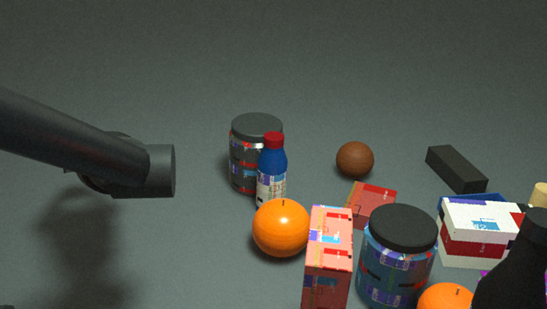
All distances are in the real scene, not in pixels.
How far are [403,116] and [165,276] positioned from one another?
67.3cm

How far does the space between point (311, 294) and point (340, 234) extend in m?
0.060

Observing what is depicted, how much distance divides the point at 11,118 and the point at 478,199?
0.705 m

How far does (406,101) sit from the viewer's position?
1.152 metres

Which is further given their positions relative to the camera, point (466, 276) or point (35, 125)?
point (466, 276)

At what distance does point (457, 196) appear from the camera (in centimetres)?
77.6

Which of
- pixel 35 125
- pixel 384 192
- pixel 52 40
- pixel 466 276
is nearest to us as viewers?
pixel 35 125

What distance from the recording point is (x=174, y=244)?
26.92 inches

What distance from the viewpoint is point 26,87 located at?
1.120 meters

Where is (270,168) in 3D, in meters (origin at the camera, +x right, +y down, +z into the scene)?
(-0.004, 0.020, 0.697)

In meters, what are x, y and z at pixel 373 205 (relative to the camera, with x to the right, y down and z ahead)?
(0.154, 0.078, 0.736)

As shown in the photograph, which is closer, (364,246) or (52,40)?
(364,246)

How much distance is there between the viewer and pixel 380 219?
569mm

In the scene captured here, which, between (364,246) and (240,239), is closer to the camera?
(364,246)

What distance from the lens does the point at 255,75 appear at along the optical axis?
1.249 metres

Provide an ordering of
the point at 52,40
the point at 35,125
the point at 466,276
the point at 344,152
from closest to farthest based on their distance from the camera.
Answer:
the point at 35,125
the point at 466,276
the point at 344,152
the point at 52,40

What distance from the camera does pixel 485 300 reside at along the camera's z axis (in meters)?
0.434

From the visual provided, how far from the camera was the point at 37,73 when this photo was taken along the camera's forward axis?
1.196 metres

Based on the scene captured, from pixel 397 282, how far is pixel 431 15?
5.125 ft

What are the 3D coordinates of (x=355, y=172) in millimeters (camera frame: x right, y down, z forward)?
(140, 30, 816)

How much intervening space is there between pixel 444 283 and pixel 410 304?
0.168ft

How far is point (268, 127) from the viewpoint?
0.751 metres

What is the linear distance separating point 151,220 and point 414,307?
394 millimetres
